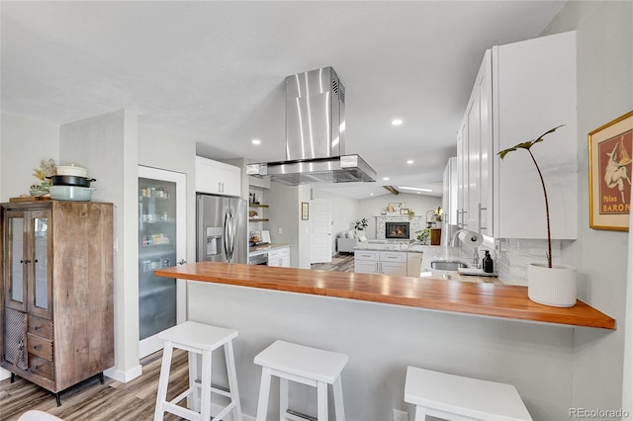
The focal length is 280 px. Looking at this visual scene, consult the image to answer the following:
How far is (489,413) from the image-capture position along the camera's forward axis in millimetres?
999

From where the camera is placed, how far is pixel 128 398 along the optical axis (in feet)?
7.41

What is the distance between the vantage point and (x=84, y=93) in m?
2.19

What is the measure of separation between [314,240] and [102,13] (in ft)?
25.7

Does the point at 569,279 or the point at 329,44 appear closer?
the point at 569,279

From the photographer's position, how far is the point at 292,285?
1521 millimetres

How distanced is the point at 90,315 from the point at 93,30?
87.9 inches

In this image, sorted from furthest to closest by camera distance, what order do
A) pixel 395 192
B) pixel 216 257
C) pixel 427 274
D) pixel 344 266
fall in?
pixel 395 192, pixel 344 266, pixel 216 257, pixel 427 274

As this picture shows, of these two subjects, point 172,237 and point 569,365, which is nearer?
point 569,365

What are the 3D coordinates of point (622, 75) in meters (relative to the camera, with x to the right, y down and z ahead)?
(1.01, -0.45, 0.91)

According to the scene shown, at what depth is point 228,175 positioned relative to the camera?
423 cm

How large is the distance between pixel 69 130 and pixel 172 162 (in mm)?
1000

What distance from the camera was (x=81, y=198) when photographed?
246 centimetres

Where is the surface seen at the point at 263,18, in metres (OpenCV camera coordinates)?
(-0.26, -0.94, 1.34)

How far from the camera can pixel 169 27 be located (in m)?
1.41

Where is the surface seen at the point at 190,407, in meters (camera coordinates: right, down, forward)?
(-0.93, 1.46, 2.03)

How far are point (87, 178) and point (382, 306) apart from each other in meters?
2.89

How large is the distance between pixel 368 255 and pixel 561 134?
434cm

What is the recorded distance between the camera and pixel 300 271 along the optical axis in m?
1.92

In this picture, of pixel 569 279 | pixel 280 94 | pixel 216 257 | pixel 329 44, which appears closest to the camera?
pixel 569 279

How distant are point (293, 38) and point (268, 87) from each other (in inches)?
24.5

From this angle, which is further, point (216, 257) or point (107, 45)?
point (216, 257)

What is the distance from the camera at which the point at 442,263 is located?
3.63 metres
